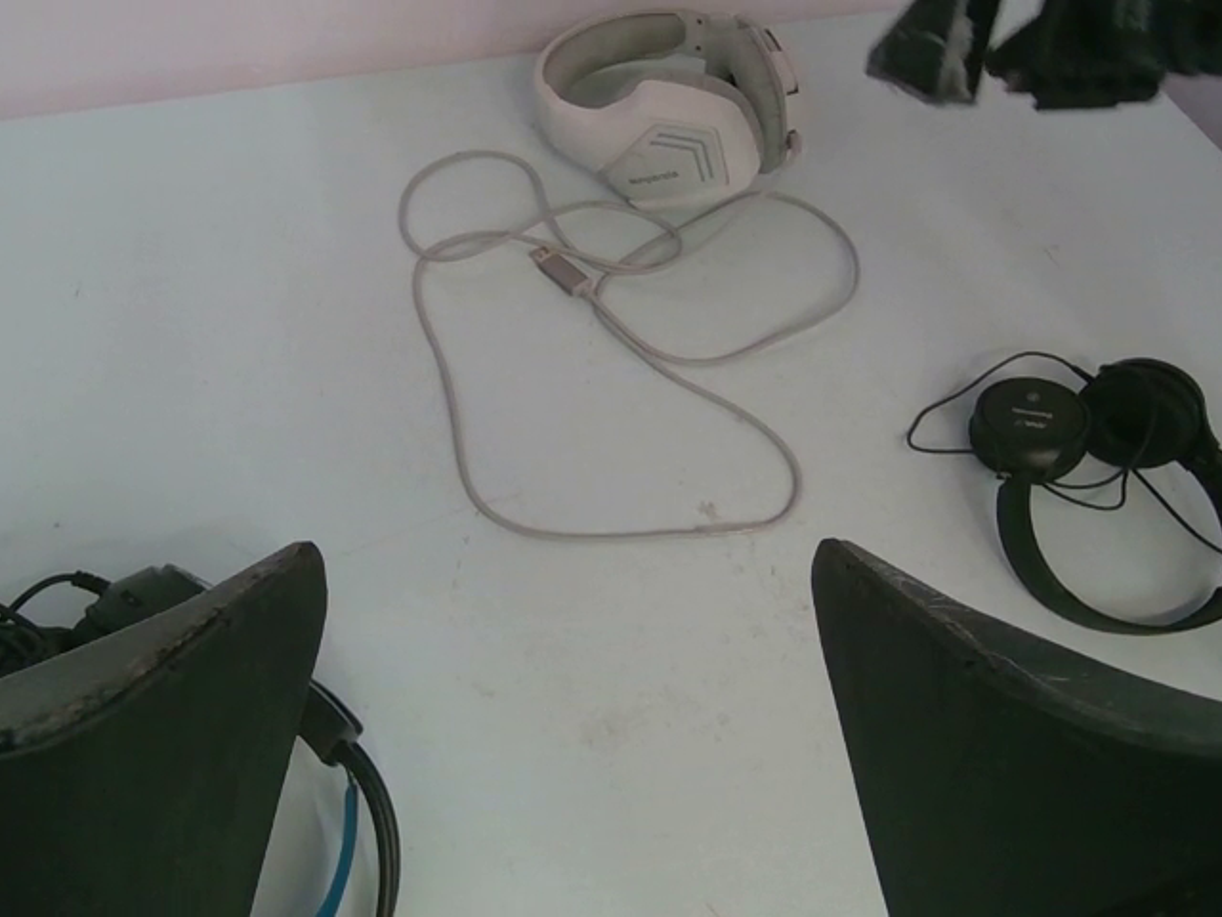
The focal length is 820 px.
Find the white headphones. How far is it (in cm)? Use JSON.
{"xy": [680, 132], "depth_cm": 54.0}
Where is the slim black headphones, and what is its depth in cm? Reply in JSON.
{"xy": [1131, 421], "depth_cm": 51.8}
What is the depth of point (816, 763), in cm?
43.5
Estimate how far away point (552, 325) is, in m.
0.551
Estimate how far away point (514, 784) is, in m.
0.413
